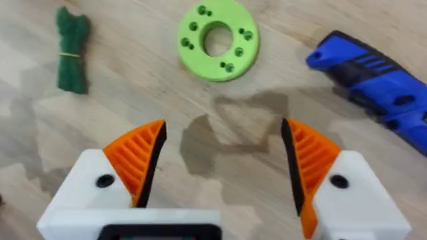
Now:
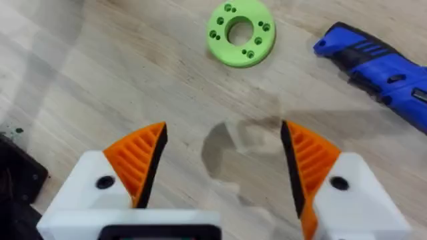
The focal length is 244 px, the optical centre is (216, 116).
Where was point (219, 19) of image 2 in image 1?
[192, 23]
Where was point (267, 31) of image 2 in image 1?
[249, 40]
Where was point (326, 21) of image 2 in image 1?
[318, 28]
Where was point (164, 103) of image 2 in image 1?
[130, 121]
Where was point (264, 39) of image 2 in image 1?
[246, 49]
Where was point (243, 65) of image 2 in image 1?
[221, 80]
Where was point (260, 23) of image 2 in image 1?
[241, 30]
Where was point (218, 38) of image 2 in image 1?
[192, 47]
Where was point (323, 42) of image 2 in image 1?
[318, 54]
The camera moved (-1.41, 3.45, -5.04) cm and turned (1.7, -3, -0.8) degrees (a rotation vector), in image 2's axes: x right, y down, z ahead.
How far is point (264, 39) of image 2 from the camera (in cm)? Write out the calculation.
Match in image 1: (246, 49)
Lens distortion: small
Corrected for the turn = (246, 49) rotated by (-1.7, 3, 0.8) degrees = (260, 57)
Parallax in y = 57 - 39 = 18 px
Pixels from centre = 57 - 116 = -59 px
Depth = (focal length * move down - pixels from centre * move ahead) / parallax = (244 * 3.45 - (-59) * (-5.04)) / 18 = (841.8 - 297.36) / 18 = 544.44 / 18 = 30.2 cm
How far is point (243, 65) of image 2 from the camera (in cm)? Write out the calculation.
Match in image 1: (221, 80)
Lens distortion: small
Corrected for the turn = (221, 80) rotated by (-1.7, 3, 0.8) degrees = (234, 87)
Parallax in y = 87 - 65 = 22 px
Pixels from centre = 87 - 116 = -29 px
Depth = (focal length * move down - pixels from centre * move ahead) / parallax = (244 * 3.45 - (-29) * (-5.04)) / 22 = (841.8 - 146.16) / 22 = 695.64 / 22 = 31.6 cm
